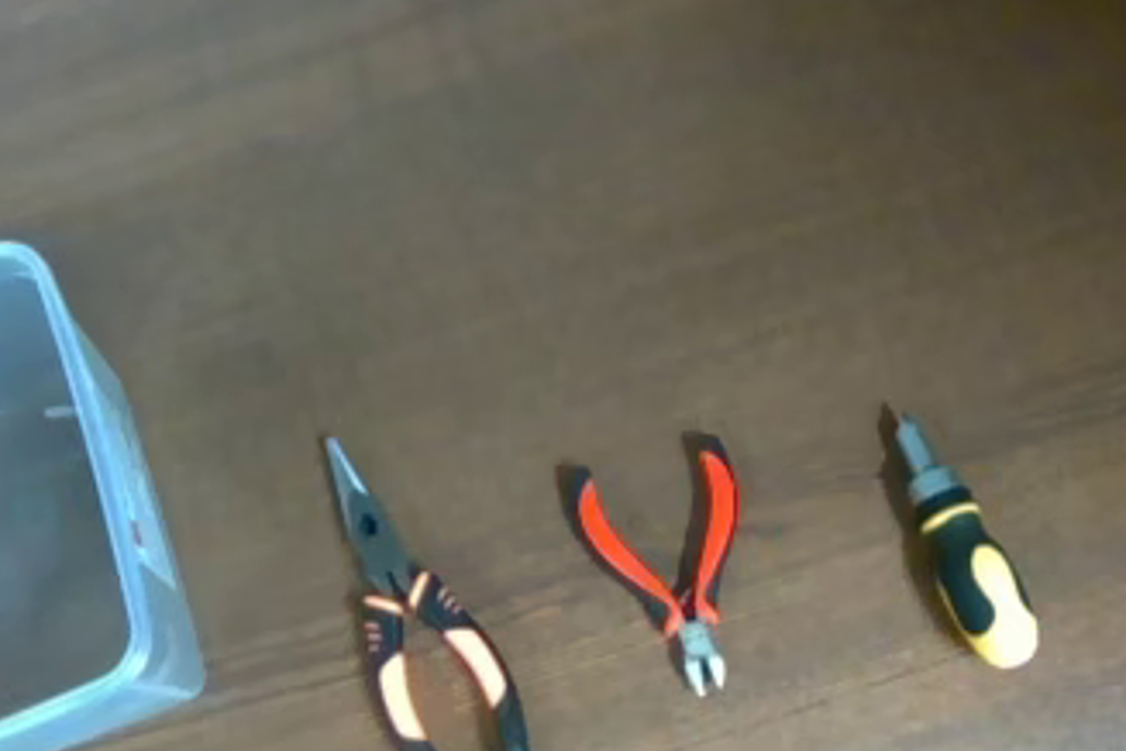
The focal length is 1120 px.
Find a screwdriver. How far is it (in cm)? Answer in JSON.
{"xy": [979, 583], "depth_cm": 45.5}
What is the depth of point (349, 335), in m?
0.53
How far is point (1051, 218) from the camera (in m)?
0.53
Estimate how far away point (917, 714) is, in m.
0.47
